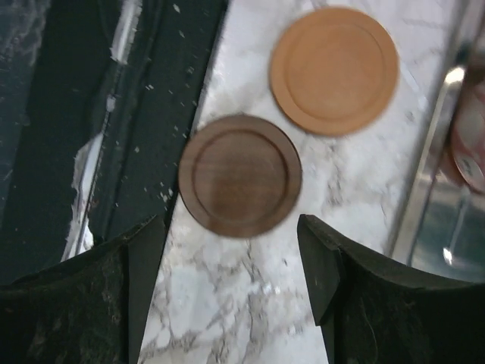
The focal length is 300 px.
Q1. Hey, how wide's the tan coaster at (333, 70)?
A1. roughly 9.0 cm

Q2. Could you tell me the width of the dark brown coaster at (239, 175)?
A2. roughly 8.9 cm

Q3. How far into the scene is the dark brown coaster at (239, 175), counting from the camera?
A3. roughly 21.6 cm

